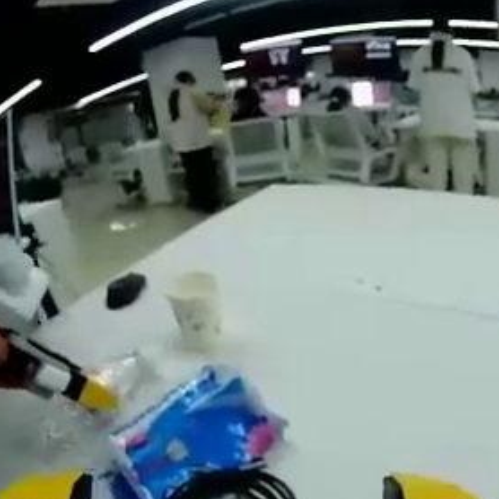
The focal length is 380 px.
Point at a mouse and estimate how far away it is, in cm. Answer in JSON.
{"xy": [128, 286], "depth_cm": 64.5}
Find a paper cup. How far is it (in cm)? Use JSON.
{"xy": [192, 295], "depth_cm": 49.6}
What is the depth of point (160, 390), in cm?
43.6
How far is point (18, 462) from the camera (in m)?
0.357
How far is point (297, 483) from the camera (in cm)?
29.5
